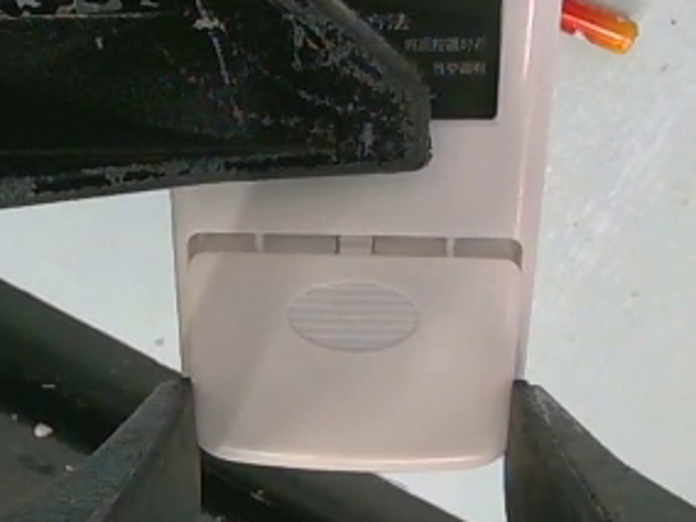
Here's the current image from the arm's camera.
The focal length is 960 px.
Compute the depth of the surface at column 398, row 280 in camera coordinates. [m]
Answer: 0.137 meters.
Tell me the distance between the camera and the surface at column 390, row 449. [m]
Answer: 0.144 meters.
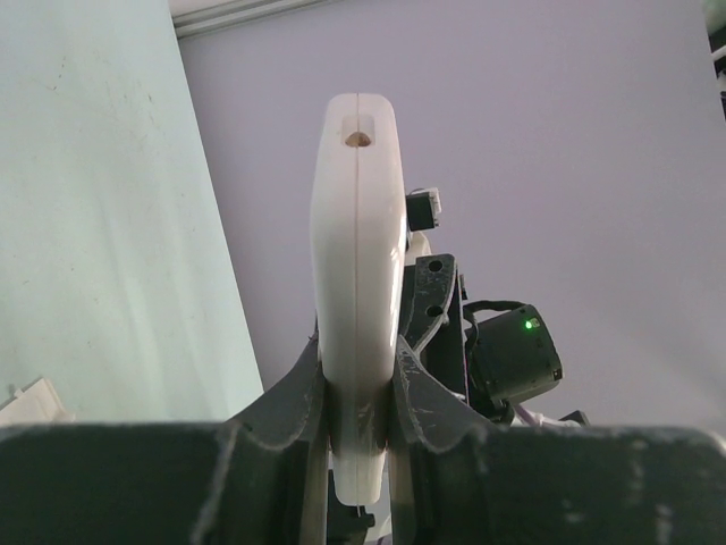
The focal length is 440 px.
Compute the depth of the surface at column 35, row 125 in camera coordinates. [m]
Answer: 0.333 meters.
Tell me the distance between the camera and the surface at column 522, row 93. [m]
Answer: 0.786 meters.
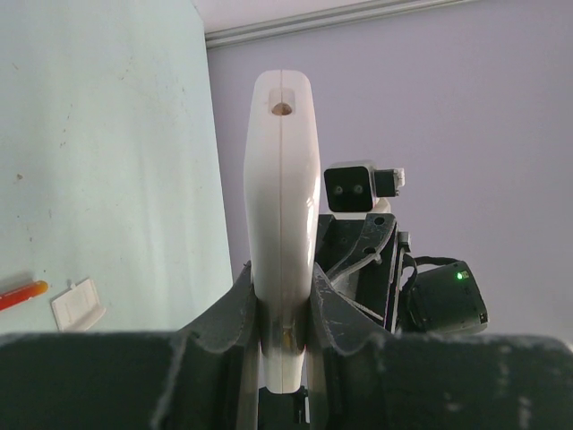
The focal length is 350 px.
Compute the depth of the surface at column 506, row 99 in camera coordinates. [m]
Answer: 0.772 meters.
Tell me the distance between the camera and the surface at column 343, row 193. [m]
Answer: 0.305 meters.
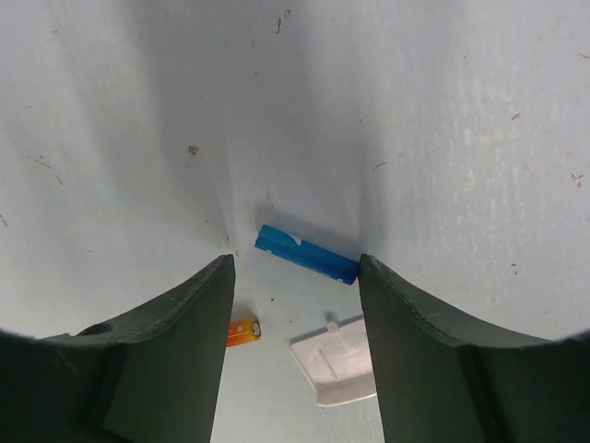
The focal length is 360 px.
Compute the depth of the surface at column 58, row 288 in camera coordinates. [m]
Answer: 0.179 meters.
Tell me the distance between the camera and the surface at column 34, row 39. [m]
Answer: 0.139 meters.
